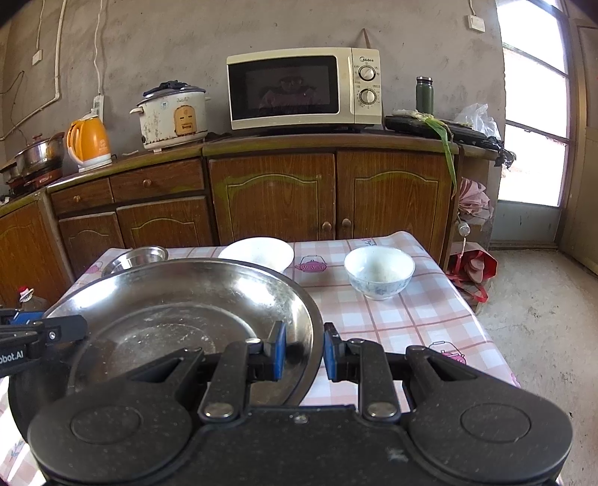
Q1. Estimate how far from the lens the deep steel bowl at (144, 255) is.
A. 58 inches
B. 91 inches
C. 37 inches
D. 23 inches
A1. D

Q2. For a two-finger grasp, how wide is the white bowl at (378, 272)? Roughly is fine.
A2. 5 inches.

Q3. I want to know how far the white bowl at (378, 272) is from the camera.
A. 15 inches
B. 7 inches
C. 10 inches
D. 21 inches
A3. D

